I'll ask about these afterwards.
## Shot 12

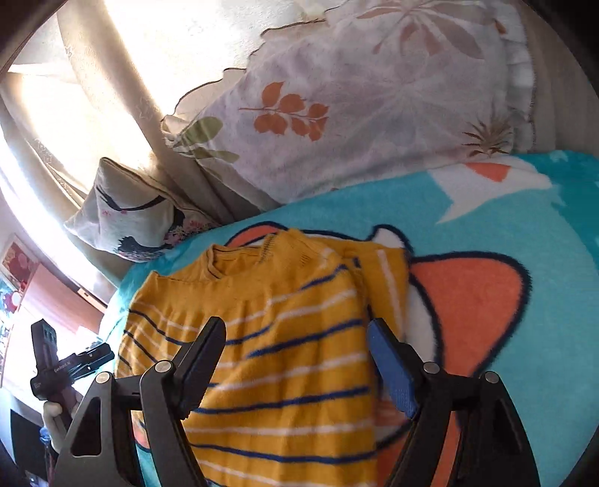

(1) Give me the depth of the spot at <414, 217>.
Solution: Looks like 21.1 cm.
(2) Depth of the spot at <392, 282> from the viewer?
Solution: Its depth is about 16.1 cm.
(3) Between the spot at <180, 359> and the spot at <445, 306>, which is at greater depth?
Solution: The spot at <445, 306>, it's more distant.
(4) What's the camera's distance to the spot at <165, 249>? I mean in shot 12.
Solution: It's 45.8 cm away.
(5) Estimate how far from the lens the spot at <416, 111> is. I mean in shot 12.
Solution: 17.0 cm, roughly.
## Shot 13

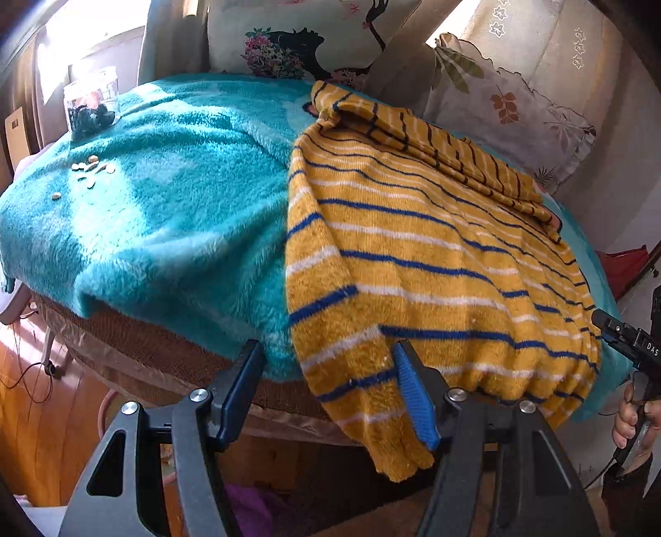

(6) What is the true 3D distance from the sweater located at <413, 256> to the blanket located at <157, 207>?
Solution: Somewhere around 16.6 cm.
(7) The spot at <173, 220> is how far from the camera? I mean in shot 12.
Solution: Estimated at 40.3 cm.
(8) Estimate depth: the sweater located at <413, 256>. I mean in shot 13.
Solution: I'd estimate 14.2 cm.
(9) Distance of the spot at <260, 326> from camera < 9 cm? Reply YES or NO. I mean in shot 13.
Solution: NO
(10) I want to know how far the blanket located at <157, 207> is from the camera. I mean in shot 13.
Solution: 13.5 cm, roughly.
